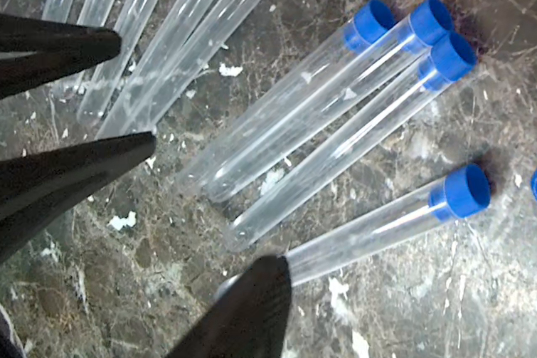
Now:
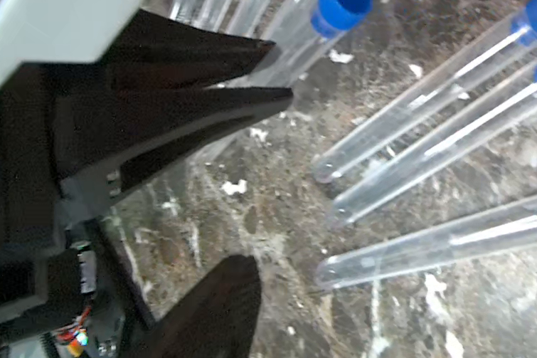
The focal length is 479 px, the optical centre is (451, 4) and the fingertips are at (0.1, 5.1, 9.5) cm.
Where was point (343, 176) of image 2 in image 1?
[240, 192]
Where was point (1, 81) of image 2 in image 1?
out of view
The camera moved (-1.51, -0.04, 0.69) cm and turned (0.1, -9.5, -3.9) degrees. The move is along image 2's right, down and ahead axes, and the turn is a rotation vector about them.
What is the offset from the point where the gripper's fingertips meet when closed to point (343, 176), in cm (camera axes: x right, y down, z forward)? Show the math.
Same point in image 1: (240, 192)
Lens distortion: small
With the camera's turn undone = (240, 192) rotated by (-0.1, 9.5, 3.9) degrees = (318, 171)
Shift in x = 318 - 343 = -25 px
Pixels from centre = 318 - 451 = -133 px
Depth = (focal length * move right - pixels from centre * move ahead) / shift = (479 * (-1.51) - (-133) * 0.69) / (-25) = (-723.29 - (-91.77)) / (-25) = -631.52 / (-25) = 25.3 cm
Right of the camera ≈ -5.7 cm
Down from the camera ≈ 8.4 cm
Offset = (right, down, depth) - fingertips = (-5.7, 8.4, 25.3) - (0.1, 5.1, 9.5) = (-5.8, 3.3, 15.8) cm
Is that point where the fingertips would close? no
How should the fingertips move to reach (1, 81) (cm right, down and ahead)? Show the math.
Same point in image 1: out of view, so can't triangulate
Depth ≈ 9.2 cm
Right of the camera = (x - centre x) * depth / focal length = (1 - 451) * 9.2 / 479 = -8.6 cm
Down from the camera = (y - centre y) * depth / focal length = (81 - 4) * 9.2 / 479 = 1.5 cm
Offset = (right, down, depth) - fingertips = (-8.6, 1.5, 9.2) - (0.1, 5.1, 9.5) = (-8.7, -3.6, -0.3) cm
Is that point where the fingertips would close? no
